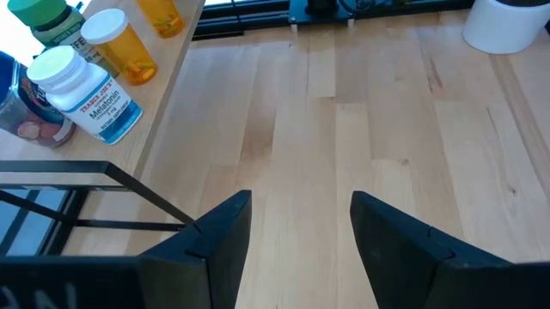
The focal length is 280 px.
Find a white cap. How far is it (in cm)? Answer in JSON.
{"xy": [60, 61], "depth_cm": 21.3}
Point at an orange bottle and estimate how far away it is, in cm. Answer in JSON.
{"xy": [167, 22], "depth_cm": 33.0}
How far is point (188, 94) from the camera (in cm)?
49.5
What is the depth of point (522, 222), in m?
0.31
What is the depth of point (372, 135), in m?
0.39
